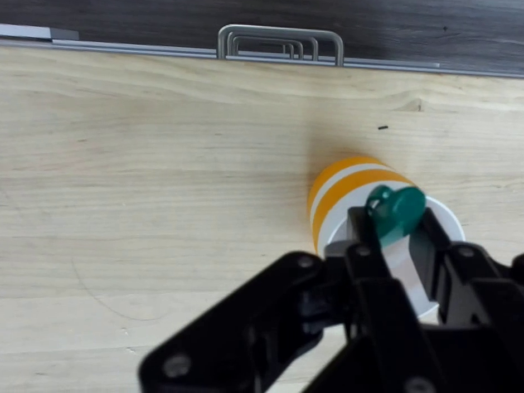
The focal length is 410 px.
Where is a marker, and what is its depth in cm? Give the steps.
Location: (404, 205)
Opposite edges: (373, 219), (425, 199)
Size in the image = √((425 − 373)² + (219 − 199)²) = 56 px
Physical size ≈ 2.1 cm
Depth = focal length × physical size ÷ size in the image = 410 × 2.1 ÷ 56 = 15.4 cm
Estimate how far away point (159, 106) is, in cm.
23.4
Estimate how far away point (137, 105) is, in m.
0.233
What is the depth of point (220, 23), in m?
1.027
